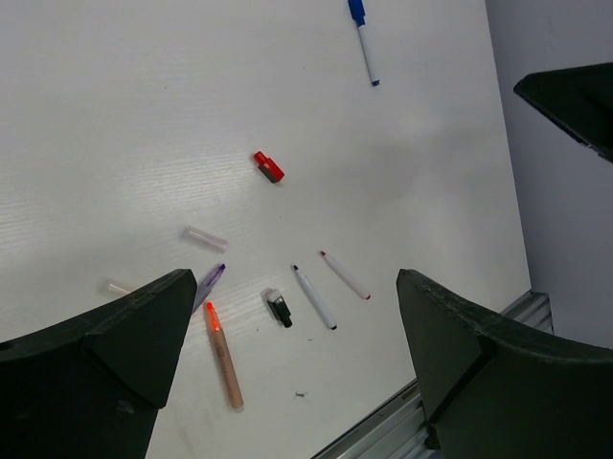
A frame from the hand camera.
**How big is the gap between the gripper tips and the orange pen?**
8.4 inches.

